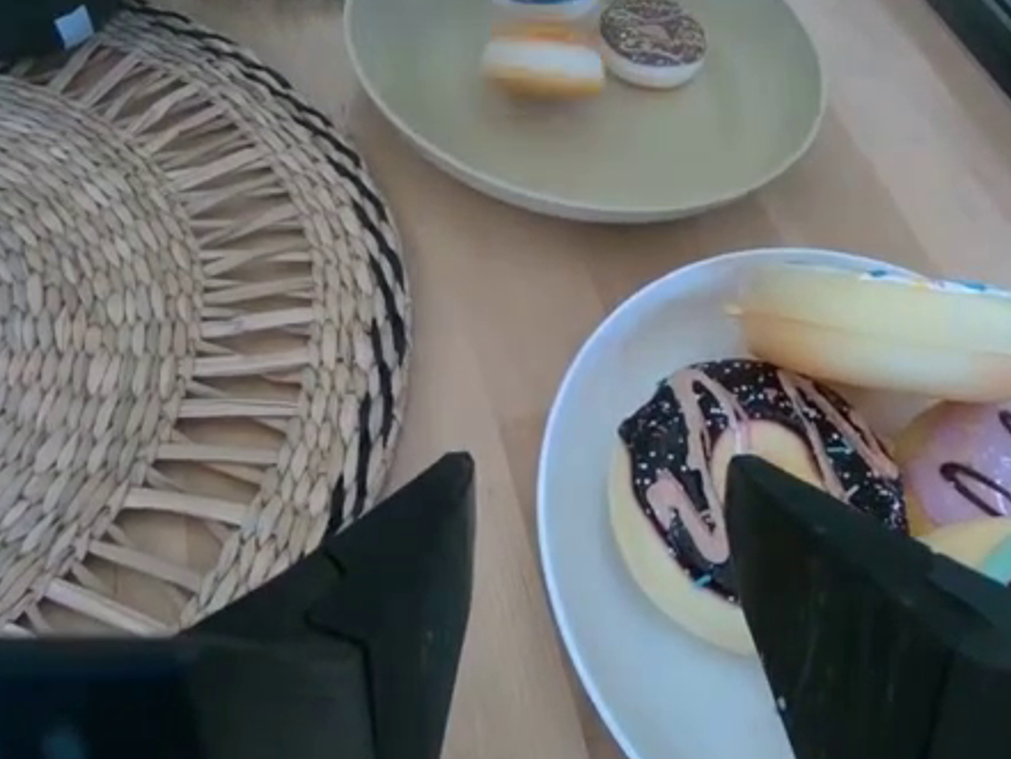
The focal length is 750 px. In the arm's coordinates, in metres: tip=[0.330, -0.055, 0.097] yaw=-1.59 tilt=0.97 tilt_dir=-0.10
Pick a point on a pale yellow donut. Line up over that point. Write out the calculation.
Pale yellow donut: at (943, 338)
Spot straight below the gripper: (515, 676)
Gap right in the image ~ 0.100 m
Gap up in the image ~ 0.067 m
Image right, in the arm's axes = (cos(yaw), sin(yaw)) = (cos(-1.59), sin(-1.59)) = (-0.019, -1.000)
Image up, in the arm's axes = (-sin(yaw), cos(yaw)) = (1.000, -0.019)
Move = gap right * image right + gap up * image up = 0.100 * (-0.019, -1.000) + 0.067 * (1.000, -0.019) = (0.065, -0.101) m
New position = tip + move = (0.330, -0.055) + (0.065, -0.101) = (0.395, -0.156) m
Distance to move = sqrt(0.065**2 + (-0.101)**2) = 0.120 m
Lined up before the move (within 0.02 m)? 0.120 >= 0.02, so no
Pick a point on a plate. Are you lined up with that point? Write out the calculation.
Plate: at (682, 698)
Spot straight below the gripper: (515, 676)
Gap right in the image ~ 0.042 m
Gap up in the image ~ -0.006 m
Image right, in the arm's axes = (cos(yaw), sin(yaw)) = (cos(-1.59), sin(-1.59)) = (-0.019, -1.000)
Image up, in the arm's axes = (-sin(yaw), cos(yaw)) = (1.000, -0.019)
Move = gap right * image right + gap up * image up = 0.042 * (-0.019, -1.000) + (-0.006) * (1.000, -0.019) = (-0.007, -0.042) m
New position = tip + move = (0.330, -0.055) + (-0.007, -0.042) = (0.323, -0.097) m
Distance to move = sqrt((-0.007)**2 + (-0.042)**2) = 0.043 m
Lined up (within 0.02 m)? 0.043 >= 0.02, so no
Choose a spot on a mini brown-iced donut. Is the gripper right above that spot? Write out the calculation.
Mini brown-iced donut: at (734, 407)
Spot straight below the gripper: (515, 676)
Gap right in the image ~ 0.058 m
Gap up in the image ~ 0.065 m
Image right, in the arm's axes = (cos(yaw), sin(yaw)) = (cos(-1.59), sin(-1.59)) = (-0.019, -1.000)
Image up, in the arm's axes = (-sin(yaw), cos(yaw)) = (1.000, -0.019)
Move = gap right * image right + gap up * image up = 0.058 * (-0.019, -1.000) + 0.065 * (1.000, -0.019) = (0.064, -0.059) m
New position = tip + move = (0.330, -0.055) + (0.064, -0.059) = (0.394, -0.114) m
Distance to move = sqrt(0.064**2 + (-0.059)**2) = 0.087 m
Lined up (within 0.02 m)? 0.087 >= 0.02, so no
